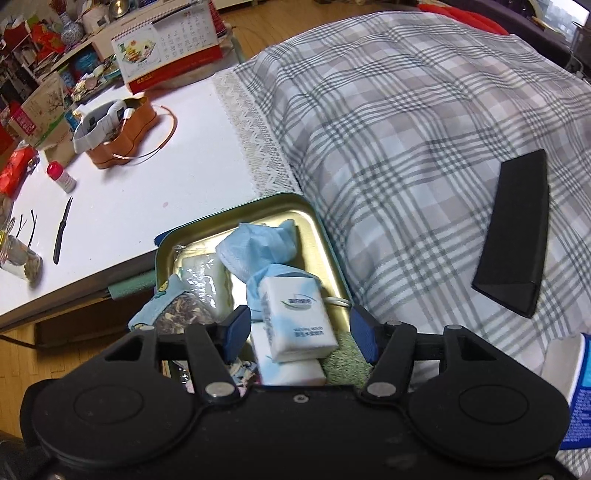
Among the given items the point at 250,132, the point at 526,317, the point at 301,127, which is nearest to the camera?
the point at 526,317

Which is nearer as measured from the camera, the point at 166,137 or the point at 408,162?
the point at 408,162

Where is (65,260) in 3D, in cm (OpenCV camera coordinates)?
(-43.5, 3.1, 36.7)

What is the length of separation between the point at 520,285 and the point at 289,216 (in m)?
0.259

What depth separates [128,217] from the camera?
15.30 inches

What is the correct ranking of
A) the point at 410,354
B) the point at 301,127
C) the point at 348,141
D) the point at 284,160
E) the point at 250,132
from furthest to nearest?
1. the point at 250,132
2. the point at 284,160
3. the point at 301,127
4. the point at 348,141
5. the point at 410,354

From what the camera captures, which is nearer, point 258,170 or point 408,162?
point 408,162

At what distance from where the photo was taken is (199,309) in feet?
0.819

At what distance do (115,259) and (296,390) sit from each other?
0.415m

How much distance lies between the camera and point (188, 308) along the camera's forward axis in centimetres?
24.5

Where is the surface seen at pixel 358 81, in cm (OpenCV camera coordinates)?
(7.9, -22.6, 33.3)

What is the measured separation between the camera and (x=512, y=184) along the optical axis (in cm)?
21.6

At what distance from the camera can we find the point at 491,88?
28.3 cm

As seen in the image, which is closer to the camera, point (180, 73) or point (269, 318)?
point (269, 318)

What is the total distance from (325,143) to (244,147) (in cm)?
16.4

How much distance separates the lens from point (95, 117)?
42.2 centimetres

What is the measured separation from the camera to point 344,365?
8.49 inches

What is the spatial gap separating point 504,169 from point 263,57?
474 mm

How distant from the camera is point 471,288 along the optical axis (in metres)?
0.205

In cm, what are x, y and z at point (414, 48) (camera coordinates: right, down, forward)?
(19.2, -33.3, 35.7)

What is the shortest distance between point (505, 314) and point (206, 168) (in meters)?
0.443

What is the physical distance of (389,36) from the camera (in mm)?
383

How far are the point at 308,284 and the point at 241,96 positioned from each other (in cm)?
41.7
